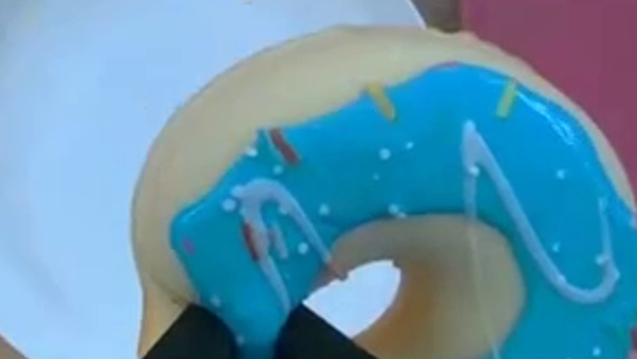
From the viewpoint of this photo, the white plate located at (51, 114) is 257 millimetres away.
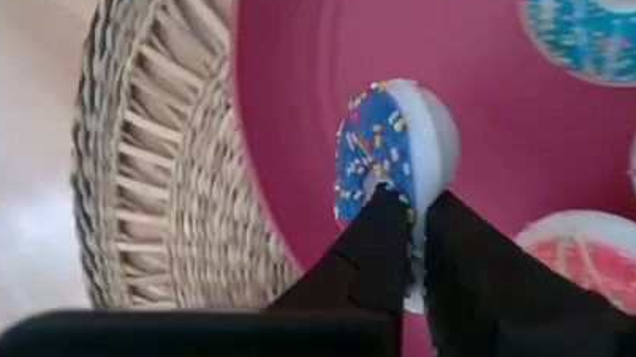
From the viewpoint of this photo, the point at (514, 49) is 132 millimetres away.
